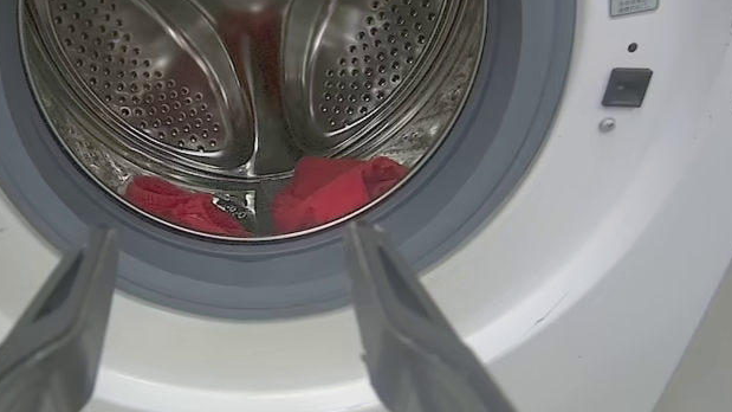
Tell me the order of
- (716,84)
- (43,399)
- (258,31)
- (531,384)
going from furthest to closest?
(258,31), (531,384), (716,84), (43,399)

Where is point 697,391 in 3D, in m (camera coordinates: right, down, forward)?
(0.431, 0.246, 0.865)

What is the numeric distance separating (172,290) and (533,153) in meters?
0.246

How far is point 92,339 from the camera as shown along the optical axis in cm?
8.4

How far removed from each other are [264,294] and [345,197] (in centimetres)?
13.8

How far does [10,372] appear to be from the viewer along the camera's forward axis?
0.070m

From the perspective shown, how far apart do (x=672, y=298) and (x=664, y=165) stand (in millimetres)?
102

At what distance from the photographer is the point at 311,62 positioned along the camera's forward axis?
2.347ft

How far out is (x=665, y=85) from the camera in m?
0.366

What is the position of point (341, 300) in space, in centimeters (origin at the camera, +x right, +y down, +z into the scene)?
(-1.8, 6.5, 40.5)

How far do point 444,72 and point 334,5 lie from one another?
151 mm

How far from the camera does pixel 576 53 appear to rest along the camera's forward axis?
0.352m

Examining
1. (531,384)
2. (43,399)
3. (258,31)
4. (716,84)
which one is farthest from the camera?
(258,31)

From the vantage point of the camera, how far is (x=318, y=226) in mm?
474

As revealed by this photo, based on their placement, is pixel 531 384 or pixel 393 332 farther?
pixel 531 384

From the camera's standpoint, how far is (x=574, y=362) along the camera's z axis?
1.465 feet

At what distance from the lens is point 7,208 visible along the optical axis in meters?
0.331

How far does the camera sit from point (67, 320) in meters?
0.080

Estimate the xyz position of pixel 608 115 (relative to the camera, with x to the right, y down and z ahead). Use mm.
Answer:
(137, -52, 372)

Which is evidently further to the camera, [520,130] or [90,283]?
[520,130]

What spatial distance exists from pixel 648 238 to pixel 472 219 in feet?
0.349

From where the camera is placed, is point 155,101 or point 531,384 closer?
point 531,384
